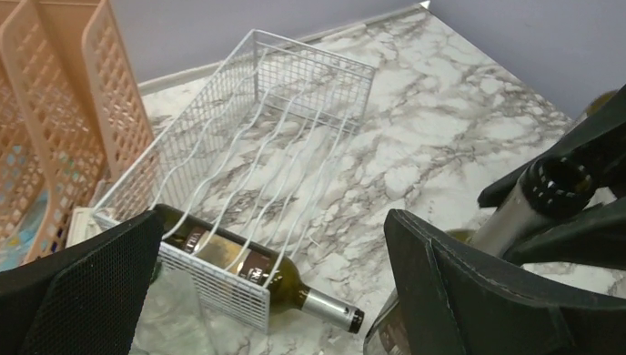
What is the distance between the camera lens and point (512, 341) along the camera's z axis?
0.229 feet

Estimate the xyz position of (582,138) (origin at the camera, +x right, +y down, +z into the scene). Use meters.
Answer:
(0.129, -0.019, 0.193)

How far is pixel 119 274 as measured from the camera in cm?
11.0

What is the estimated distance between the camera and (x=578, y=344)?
0.056 meters

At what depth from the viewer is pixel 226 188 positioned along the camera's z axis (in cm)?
60.0

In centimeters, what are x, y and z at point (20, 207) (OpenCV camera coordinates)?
(-40.0, 4.1, 51.4)

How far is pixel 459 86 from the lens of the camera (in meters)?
0.798

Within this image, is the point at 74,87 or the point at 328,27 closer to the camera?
the point at 74,87

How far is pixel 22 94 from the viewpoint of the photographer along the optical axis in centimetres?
39.2

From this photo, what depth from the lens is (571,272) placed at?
57.2 cm

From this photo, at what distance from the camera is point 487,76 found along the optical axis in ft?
2.704

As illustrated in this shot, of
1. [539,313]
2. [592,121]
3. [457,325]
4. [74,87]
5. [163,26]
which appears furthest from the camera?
[163,26]

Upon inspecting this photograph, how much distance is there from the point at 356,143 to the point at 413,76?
9.13 inches

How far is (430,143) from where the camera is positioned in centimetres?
69.6

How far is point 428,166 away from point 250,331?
15.15 inches

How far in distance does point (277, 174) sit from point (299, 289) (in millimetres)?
222

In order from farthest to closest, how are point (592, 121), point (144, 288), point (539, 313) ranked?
1. point (592, 121)
2. point (144, 288)
3. point (539, 313)

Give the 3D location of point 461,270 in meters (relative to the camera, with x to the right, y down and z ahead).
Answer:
(0.033, 0.021, 0.090)

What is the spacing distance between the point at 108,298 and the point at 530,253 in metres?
0.183

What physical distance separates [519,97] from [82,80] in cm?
76.8

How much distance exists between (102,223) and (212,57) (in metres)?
0.478

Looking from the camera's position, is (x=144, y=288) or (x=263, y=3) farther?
(x=263, y=3)
